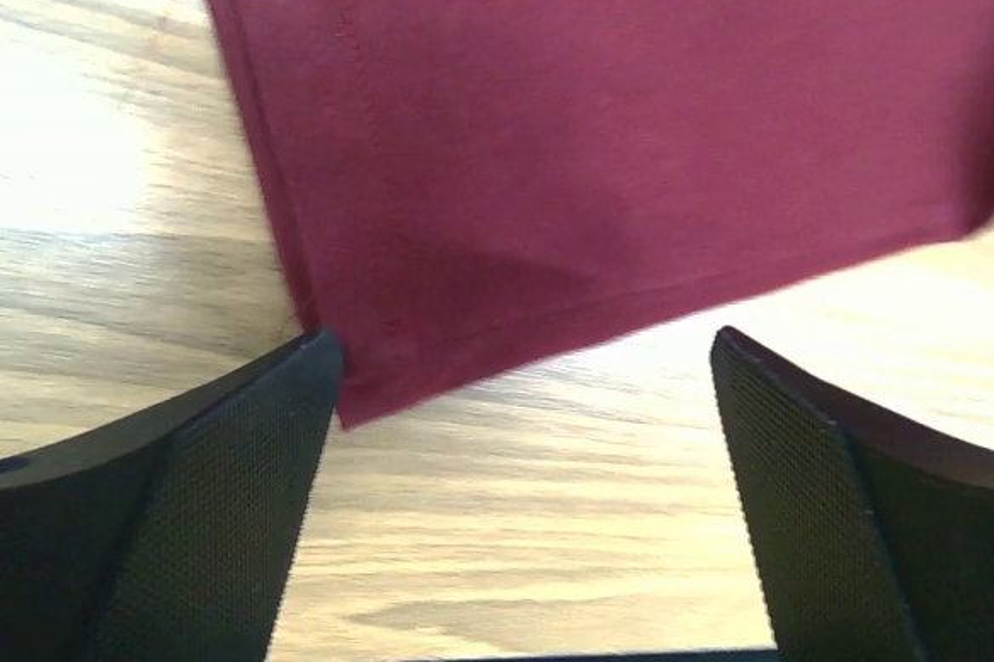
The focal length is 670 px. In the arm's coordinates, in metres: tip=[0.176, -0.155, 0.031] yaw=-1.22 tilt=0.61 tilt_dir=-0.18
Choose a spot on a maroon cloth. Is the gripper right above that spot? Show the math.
Maroon cloth: pixel (572, 96)
Going straight down, the gripper lands at: (497, 310)
Offset right in the picture ≈ 0.020 m
Offset up in the picture ≈ 0.051 m
Picture right, in the arm's axes = (cos(yaw), sin(yaw)) = (cos(-1.22), sin(-1.22)) = (0.344, -0.939)
Picture up, in the arm's axes = (-sin(yaw), cos(yaw)) = (0.939, 0.344)
Move = offset right × picture right + offset up × picture up = 0.020 × (0.344, -0.939) + 0.051 × (0.939, 0.344) = (0.055, -0.001) m
Goal = tip + move = (0.176, -0.155) + (0.055, -0.001) = (0.231, -0.156) m
Distance to move = √(0.055² + (-0.001)²) = 0.055 m
Lined up (within 0.02 m)? 0.055 ≥ 0.02, so no
